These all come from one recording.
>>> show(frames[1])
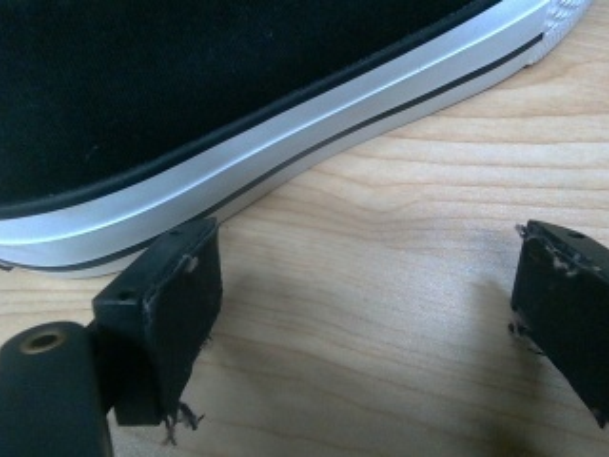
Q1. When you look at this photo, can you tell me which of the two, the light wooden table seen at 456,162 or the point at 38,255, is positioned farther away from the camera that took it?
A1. The light wooden table seen at 456,162.

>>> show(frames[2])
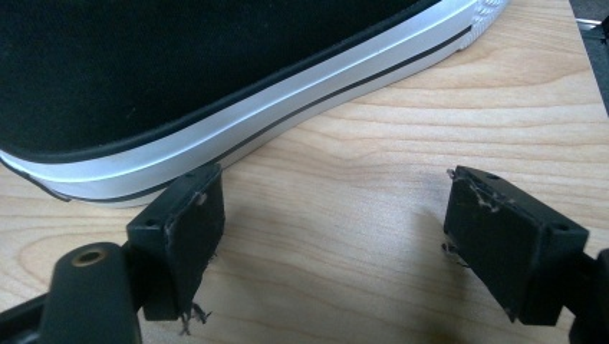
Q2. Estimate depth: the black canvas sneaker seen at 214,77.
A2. Approximately 8.7 centimetres.

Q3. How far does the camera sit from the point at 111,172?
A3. Approximately 8.7 centimetres.

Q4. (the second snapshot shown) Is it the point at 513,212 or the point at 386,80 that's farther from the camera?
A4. The point at 386,80.

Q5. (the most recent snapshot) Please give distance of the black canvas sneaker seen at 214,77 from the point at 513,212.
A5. Approximately 8.0 centimetres.

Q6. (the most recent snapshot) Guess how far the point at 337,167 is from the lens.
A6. Approximately 11.7 centimetres.

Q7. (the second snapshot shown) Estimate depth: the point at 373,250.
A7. Approximately 10.2 centimetres.

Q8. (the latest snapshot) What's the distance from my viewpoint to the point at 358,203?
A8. Approximately 11.0 centimetres.

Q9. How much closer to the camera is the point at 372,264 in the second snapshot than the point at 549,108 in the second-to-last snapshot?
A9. 3.2 centimetres.

